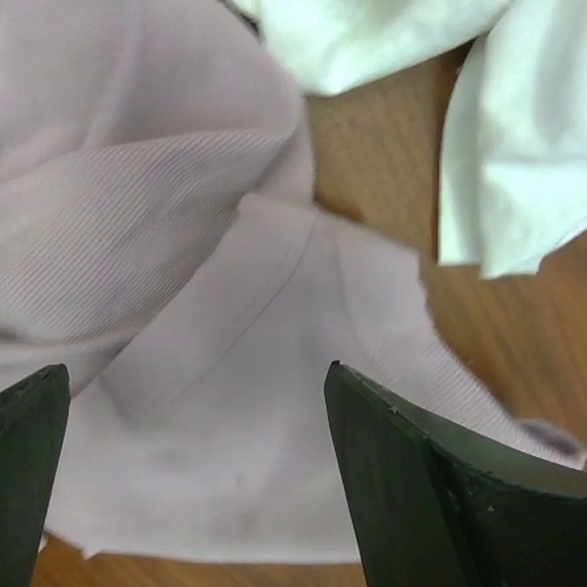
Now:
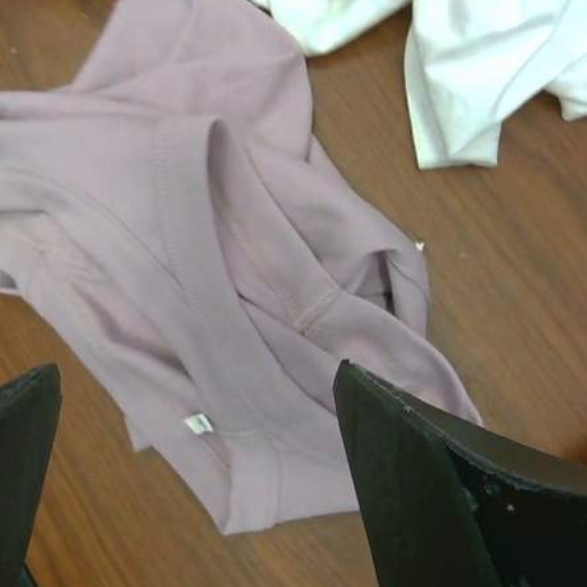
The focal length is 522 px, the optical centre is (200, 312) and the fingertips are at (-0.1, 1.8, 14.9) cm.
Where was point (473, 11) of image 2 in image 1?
[580, 121]
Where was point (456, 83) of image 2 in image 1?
[523, 199]
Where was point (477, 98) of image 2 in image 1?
[545, 225]
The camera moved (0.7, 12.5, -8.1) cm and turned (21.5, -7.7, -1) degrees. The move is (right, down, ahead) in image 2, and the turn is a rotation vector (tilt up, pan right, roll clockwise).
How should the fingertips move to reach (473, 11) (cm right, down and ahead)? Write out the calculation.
Match in image 1: (580, 121)
Lens distortion: small
Corrected for the turn = (580, 121) rotated by (-21.5, 7.7, 1) degrees = (671, 323)
Shift in y = 323 - 11 = 312 px
Pixels from centre = 323 - 312 = 11 px
Depth = (focal length * move down - pixels from centre * move ahead) / shift = (522 * 12.5 - 11 * (-8.1)) / 312 = (6525 - (-89.1)) / 312 = 6614.1 / 312 = 21.2 cm
Right of the camera: about 11.3 cm
Down from the camera: about -12.4 cm
Offset = (right, down, depth) - fingertips = (11.3, -12.4, 21.2) - (-0.1, 1.8, 14.9) = (11.4, -14.2, 6.3) cm
Between the fingers? no
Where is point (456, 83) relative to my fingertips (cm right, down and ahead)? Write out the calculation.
Match in image 1: (523, 199)
Lens distortion: small
Corrected for the turn = (523, 199) rotated by (-21.5, 7.7, 1) degrees = (627, 403)
Shift in y = 403 - 83 = 320 px
Pixels from centre = 403 - 312 = 91 px
Depth = (focal length * move down - pixels from centre * move ahead) / shift = (522 * 12.5 - 91 * (-8.1)) / 320 = (6525 - (-737.1)) / 320 = 7262.1 / 320 = 22.7 cm
Right of the camera: about 11.3 cm
Down from the camera: about -10.1 cm
Offset = (right, down, depth) - fingertips = (11.3, -10.1, 22.7) - (-0.1, 1.8, 14.9) = (11.4, -11.9, 7.8) cm
Between the fingers? no
